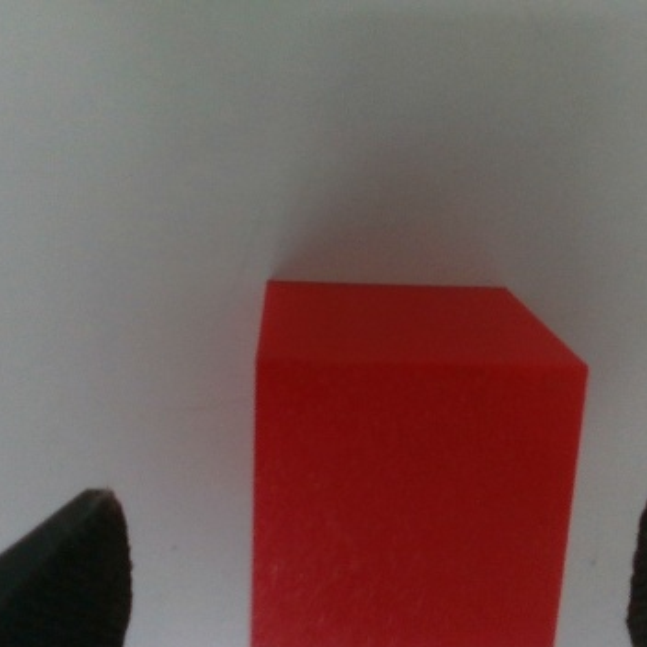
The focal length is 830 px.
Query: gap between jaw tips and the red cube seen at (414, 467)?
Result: Distance is 0.014 m.
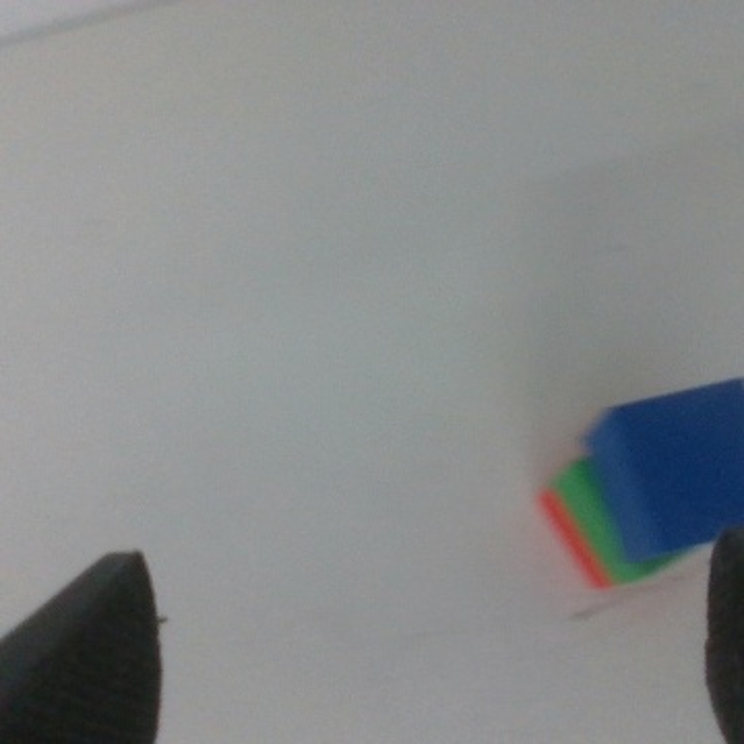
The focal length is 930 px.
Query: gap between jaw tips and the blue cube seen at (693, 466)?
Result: Distance is 0.221 m.
